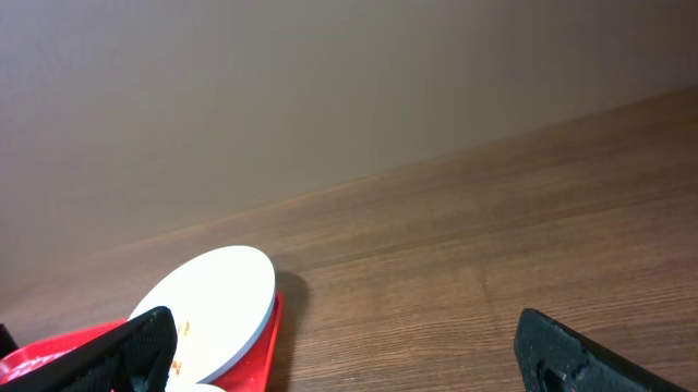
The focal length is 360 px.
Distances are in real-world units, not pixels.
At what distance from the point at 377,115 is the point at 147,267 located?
462 mm

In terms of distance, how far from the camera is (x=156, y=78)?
0.565 meters

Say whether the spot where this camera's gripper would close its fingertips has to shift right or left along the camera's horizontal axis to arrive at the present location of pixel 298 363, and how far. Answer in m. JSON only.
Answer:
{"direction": "left", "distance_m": 0.043}

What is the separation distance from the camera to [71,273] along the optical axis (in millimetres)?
670

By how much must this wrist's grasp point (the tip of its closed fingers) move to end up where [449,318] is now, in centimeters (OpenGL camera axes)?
(9.2, -7.4, -21.5)

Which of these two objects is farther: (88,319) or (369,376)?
(88,319)

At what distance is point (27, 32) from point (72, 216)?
334 millimetres

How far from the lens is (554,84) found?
21.74 inches

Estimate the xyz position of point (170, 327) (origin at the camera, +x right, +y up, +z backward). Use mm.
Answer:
(-46, -35, -92)

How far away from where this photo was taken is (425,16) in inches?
20.24

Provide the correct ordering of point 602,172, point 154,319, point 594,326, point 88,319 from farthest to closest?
point 88,319 > point 602,172 > point 594,326 > point 154,319

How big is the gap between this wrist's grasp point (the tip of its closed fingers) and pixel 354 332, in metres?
0.253

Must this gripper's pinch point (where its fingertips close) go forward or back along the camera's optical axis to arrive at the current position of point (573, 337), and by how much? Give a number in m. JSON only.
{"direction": "back", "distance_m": 0.021}

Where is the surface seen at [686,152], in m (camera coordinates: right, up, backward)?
(0.398, 0.049, -0.410)

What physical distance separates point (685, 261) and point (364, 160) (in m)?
0.430

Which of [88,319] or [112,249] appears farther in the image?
[112,249]

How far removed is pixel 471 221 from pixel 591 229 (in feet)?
0.393

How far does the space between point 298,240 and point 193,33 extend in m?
0.351

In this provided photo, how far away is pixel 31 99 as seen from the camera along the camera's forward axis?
58.5 centimetres

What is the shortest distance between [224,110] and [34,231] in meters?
0.497

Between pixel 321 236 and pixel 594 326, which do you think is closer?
pixel 594 326

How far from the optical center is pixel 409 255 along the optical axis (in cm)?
40.6

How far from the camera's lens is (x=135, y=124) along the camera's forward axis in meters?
0.602

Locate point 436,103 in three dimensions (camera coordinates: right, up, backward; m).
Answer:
(0.147, 0.147, -0.572)

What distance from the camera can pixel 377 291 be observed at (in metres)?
0.369

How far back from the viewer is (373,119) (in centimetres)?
58.6

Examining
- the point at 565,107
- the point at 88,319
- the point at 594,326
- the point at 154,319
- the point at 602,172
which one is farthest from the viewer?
the point at 565,107
